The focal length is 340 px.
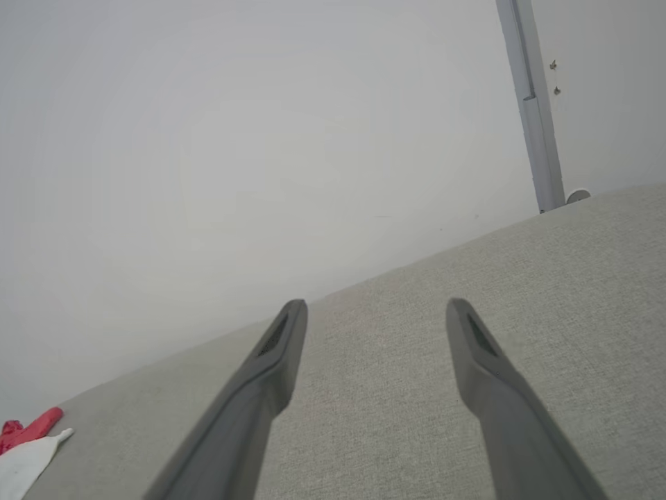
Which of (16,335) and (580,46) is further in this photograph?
(16,335)

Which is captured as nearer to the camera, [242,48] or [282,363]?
[282,363]

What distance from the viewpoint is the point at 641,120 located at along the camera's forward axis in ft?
1.73

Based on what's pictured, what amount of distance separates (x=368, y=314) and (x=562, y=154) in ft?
1.53

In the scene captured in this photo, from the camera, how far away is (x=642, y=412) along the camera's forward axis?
179mm

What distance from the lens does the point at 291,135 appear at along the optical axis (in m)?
0.53

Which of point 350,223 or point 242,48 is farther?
point 350,223

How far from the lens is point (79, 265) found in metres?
0.65

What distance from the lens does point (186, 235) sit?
0.61m

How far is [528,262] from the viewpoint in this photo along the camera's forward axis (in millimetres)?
326

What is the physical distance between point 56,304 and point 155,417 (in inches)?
17.33

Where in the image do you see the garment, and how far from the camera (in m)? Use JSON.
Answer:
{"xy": [9, 457], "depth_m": 0.476}

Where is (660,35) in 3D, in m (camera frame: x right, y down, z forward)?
(0.516, -0.342, 0.471)

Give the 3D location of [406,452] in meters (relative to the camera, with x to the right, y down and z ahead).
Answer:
(0.049, 0.135, 0.225)

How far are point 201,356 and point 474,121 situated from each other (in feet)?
1.72

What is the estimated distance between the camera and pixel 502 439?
63 mm

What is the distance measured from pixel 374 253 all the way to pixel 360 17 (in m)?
0.36

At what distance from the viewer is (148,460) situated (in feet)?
1.14
